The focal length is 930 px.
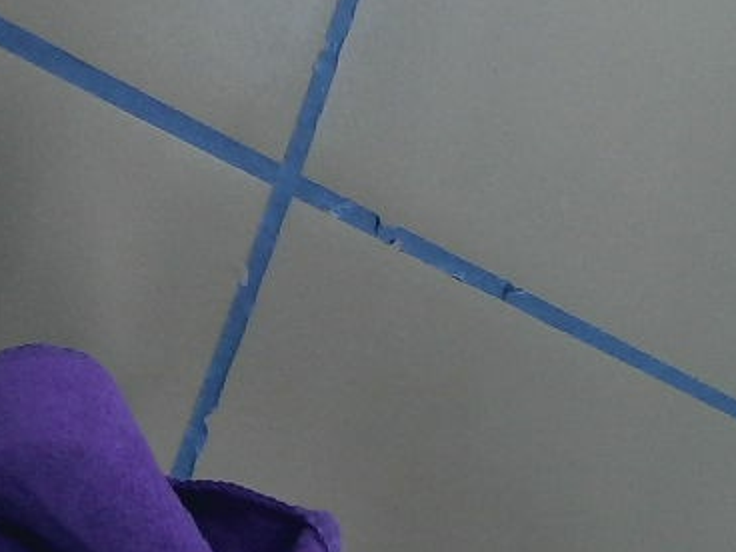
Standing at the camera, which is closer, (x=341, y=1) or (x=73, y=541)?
(x=73, y=541)

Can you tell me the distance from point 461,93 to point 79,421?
26.9 cm

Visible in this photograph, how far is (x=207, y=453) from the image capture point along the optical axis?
1.220 ft

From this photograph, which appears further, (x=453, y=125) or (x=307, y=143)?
(x=453, y=125)

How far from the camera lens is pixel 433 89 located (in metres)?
0.430

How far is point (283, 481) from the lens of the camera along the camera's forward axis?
39.1 cm

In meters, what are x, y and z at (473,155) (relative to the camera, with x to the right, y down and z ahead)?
(0.049, -0.057, 0.444)

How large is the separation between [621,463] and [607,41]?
0.218 m

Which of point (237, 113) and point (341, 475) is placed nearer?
point (237, 113)

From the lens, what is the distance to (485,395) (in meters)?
0.450

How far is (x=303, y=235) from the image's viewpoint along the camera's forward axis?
1.294 feet

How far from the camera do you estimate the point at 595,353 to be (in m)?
0.488

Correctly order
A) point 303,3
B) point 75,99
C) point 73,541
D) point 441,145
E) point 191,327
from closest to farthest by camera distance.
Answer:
point 73,541 < point 75,99 < point 191,327 < point 303,3 < point 441,145

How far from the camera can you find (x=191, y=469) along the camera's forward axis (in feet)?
1.208

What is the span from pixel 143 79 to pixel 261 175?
62 mm

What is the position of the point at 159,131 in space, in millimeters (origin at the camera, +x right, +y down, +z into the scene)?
(-82, -57, 358)

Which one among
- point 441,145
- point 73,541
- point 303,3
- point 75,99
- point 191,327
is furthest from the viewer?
point 441,145

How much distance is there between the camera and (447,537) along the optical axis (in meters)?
0.439

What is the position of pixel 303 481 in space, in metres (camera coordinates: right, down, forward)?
(-0.028, 0.088, 0.397)

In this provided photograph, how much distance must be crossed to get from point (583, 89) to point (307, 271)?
0.183 m

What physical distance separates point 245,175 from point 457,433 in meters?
0.160

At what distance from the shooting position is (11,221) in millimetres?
328

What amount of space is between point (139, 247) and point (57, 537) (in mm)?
157
